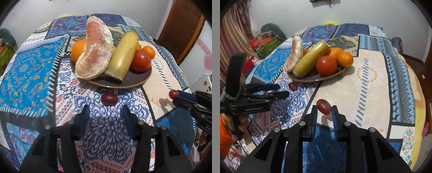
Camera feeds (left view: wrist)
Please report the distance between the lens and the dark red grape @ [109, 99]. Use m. 0.129 m or so.
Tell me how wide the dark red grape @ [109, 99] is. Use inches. About 1.1 in, judging by the image.
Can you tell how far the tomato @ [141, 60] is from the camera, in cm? Estimated at 14.3 cm.
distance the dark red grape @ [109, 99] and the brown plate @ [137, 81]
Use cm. Around 6.0 cm.
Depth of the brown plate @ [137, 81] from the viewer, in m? The depth is 0.138 m.
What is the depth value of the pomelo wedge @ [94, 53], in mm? It's 114 mm away.
